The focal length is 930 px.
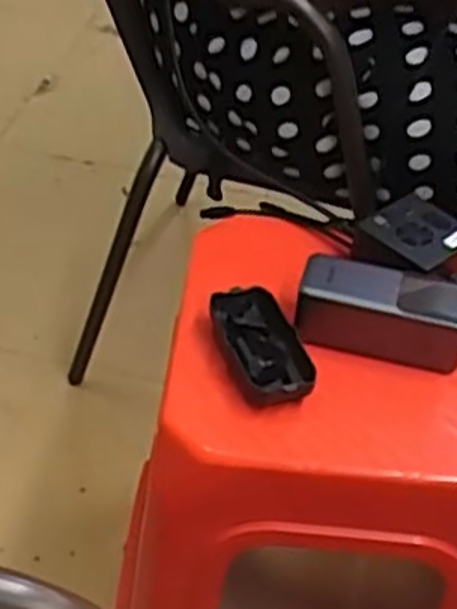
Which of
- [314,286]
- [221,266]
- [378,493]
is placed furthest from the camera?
[221,266]

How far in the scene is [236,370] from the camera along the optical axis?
2.328 ft

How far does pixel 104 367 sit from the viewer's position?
1449 millimetres

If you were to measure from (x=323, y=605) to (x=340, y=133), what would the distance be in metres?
0.553

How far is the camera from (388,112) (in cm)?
98.5

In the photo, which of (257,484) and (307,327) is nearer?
(257,484)

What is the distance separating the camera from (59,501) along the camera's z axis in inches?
49.30

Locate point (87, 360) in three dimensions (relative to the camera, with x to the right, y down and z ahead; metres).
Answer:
(-0.213, 0.087, 1.432)

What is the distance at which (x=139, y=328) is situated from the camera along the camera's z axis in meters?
1.600

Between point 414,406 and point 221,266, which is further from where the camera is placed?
point 221,266

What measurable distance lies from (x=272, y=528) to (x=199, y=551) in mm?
62

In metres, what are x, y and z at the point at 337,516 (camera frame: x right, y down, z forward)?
(0.080, 0.156, 0.671)

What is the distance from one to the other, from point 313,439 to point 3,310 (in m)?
0.955

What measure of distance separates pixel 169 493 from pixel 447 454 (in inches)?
8.12

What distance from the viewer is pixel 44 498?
4.177 ft

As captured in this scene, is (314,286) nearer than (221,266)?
Yes

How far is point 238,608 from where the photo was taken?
1.103 m

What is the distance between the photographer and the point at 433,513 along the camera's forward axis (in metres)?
0.664

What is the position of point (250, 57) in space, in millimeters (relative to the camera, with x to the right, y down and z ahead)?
(24, -256, 1040)

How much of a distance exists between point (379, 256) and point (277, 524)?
242mm

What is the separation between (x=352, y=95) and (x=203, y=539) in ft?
1.680

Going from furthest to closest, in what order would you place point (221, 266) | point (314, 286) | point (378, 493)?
point (221, 266) → point (314, 286) → point (378, 493)

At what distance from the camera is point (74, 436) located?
4.389ft
